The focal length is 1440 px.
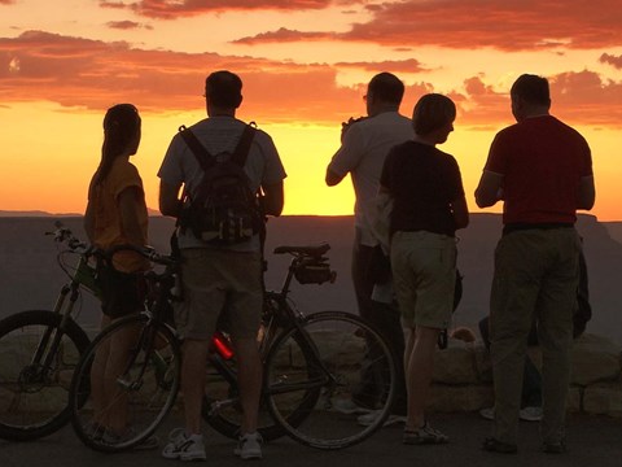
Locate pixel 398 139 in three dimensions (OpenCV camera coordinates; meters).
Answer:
(0.49, -0.53, 8.06)

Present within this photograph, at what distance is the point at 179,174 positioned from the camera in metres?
6.89

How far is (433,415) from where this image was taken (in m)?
8.78

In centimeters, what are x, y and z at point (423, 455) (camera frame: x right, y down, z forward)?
(57, 113, 730)

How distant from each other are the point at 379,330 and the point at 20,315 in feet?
6.20

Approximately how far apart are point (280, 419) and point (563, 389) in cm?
146

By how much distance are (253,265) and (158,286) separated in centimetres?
60

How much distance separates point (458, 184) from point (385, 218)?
0.48 metres

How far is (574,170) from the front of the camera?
7.19 m

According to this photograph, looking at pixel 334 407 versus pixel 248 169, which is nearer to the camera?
pixel 248 169

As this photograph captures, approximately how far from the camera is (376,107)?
816 centimetres

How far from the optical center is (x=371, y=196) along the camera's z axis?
8063 mm

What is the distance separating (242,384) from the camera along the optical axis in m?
7.08

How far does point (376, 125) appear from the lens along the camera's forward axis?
8.09m

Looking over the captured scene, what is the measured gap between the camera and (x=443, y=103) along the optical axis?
7.40 metres

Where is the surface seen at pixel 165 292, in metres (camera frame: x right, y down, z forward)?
(-0.73, 0.30, 7.22)

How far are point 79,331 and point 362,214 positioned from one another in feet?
5.55

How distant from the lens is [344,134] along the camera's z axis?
26.8 feet

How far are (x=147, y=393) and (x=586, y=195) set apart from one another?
2.46 m
